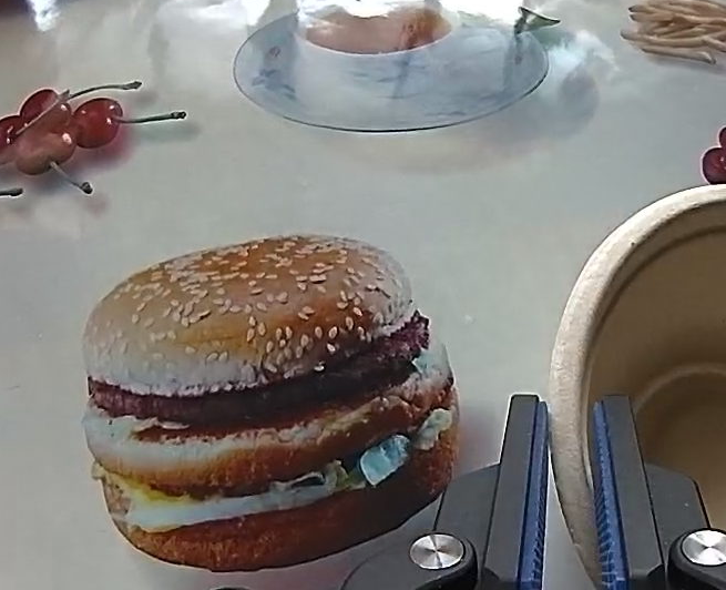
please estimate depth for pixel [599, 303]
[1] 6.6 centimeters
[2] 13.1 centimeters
2

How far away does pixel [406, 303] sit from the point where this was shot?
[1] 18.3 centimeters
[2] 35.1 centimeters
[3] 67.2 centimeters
1

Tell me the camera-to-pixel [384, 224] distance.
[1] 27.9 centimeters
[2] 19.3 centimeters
2

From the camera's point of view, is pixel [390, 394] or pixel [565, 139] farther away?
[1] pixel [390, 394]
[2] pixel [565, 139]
2

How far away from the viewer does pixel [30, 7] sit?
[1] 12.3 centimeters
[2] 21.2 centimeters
2

